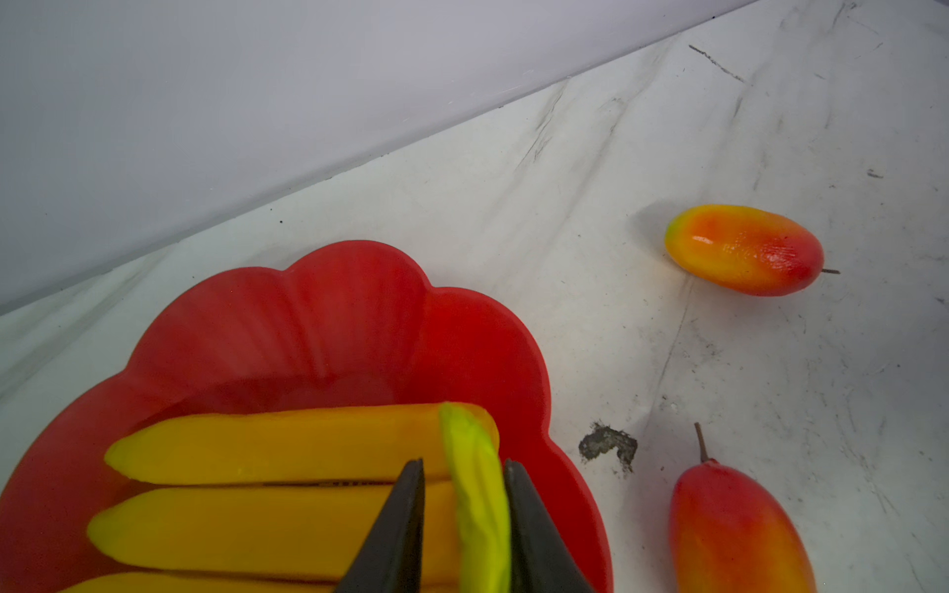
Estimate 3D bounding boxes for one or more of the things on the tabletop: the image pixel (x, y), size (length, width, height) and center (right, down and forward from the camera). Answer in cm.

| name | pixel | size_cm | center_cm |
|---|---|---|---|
| red yellow mango | [747, 250] | [8.0, 4.0, 4.4] | [16.0, -2.1, 21.2] |

